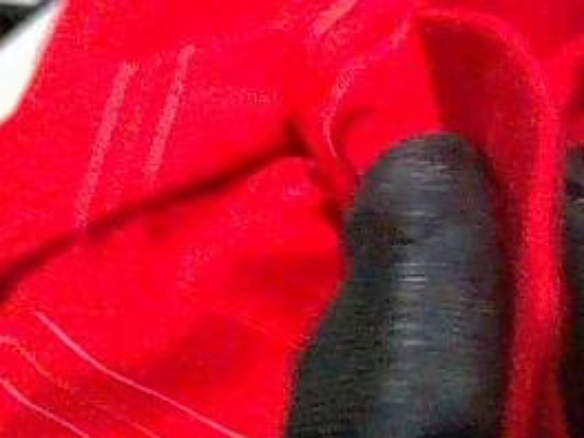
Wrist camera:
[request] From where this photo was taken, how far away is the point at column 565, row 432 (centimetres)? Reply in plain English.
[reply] Close to 6.1 cm.
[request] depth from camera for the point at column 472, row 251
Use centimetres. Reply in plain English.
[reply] Its depth is about 6.7 cm.
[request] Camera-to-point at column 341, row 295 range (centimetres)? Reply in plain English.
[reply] I'd say 6.7 cm.
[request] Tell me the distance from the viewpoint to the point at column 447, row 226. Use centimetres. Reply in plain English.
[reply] I'd estimate 6.8 cm.
